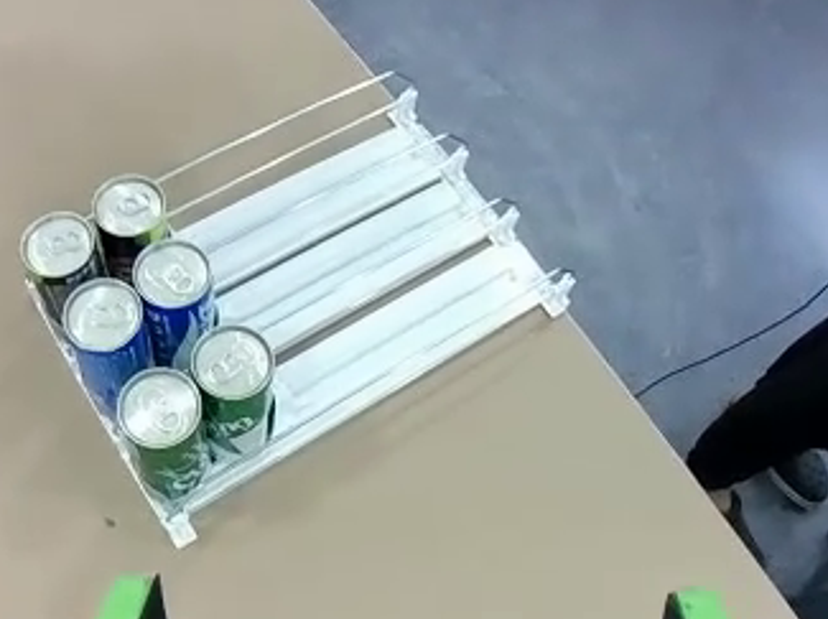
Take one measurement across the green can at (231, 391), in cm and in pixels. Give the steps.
True span: about 4.4 cm
Opposite edges: (199, 391), (271, 391)
Apparent span = 271 - 199 = 72 px
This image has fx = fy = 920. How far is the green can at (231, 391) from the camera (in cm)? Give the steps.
Depth = focal length * true span / apparent span = 920 * 4.4 / 72 = 56.2 cm
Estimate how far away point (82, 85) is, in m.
0.807
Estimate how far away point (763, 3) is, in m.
2.327
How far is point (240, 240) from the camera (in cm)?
75.4
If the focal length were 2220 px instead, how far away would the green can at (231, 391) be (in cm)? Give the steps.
Depth = focal length * true span / apparent span = 2220 * 4.4 / 72 = 135.7 cm
